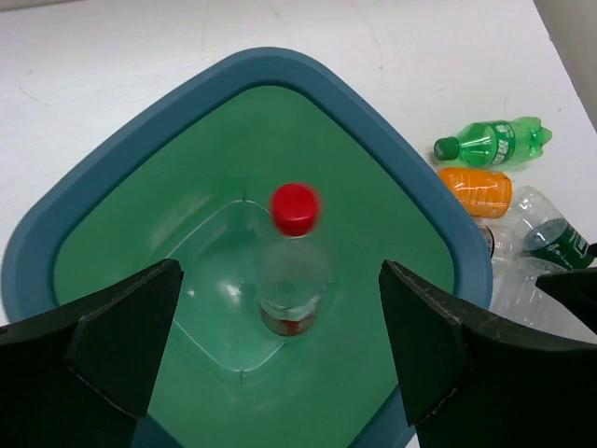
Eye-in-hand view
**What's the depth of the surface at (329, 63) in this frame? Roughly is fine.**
510 mm

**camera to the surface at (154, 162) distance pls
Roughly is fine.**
203 mm

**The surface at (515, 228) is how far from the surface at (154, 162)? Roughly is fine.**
480 mm

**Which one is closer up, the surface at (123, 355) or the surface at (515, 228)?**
the surface at (123, 355)

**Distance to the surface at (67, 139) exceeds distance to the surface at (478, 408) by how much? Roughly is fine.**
348 mm

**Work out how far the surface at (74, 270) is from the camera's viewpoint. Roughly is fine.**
186 mm

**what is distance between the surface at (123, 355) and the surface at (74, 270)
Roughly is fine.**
108 mm

